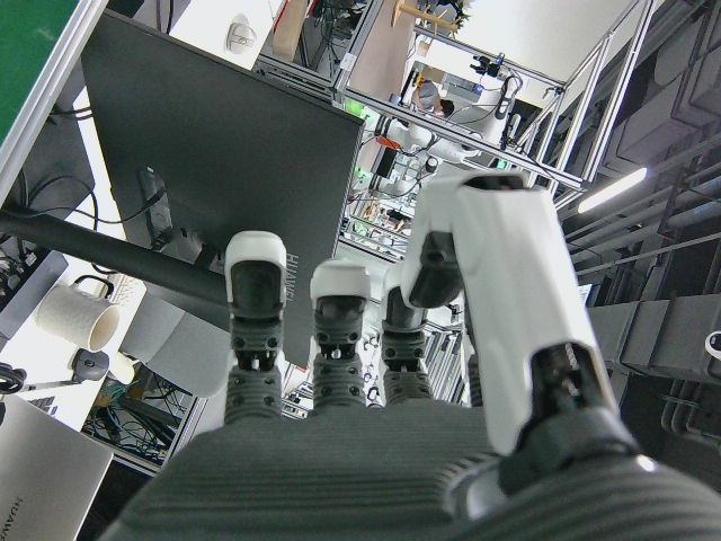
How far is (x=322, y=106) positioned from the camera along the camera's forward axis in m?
0.481

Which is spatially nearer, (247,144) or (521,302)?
(521,302)

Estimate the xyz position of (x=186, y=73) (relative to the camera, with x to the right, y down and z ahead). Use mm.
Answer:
(-173, -197, 514)

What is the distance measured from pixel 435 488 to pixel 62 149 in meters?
0.771

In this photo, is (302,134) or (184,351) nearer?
(302,134)

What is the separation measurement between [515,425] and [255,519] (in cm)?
8.1

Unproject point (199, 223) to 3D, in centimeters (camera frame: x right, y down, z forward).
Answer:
(-20.9, -6.5, 67.5)

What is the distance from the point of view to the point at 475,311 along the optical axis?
0.363 feet

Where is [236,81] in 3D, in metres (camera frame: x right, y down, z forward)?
(-0.120, -0.184, 0.499)

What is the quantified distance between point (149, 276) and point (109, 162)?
0.511 ft

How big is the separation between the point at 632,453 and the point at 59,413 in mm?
1122

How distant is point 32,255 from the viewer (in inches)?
29.01

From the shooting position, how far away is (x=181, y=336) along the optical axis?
1.752 metres

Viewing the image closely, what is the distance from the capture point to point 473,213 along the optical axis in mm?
117

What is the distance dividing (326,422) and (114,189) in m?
0.631

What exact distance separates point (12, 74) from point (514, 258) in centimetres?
28.0

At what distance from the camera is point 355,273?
203 millimetres

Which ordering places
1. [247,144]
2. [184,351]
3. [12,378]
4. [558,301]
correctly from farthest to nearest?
1. [184,351]
2. [12,378]
3. [247,144]
4. [558,301]

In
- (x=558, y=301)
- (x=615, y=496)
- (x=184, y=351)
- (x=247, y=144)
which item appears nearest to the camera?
(x=615, y=496)

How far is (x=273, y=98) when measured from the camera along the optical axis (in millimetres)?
495

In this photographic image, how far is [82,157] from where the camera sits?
760 mm

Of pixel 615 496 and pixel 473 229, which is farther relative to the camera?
pixel 473 229

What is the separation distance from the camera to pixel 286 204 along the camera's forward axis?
590mm
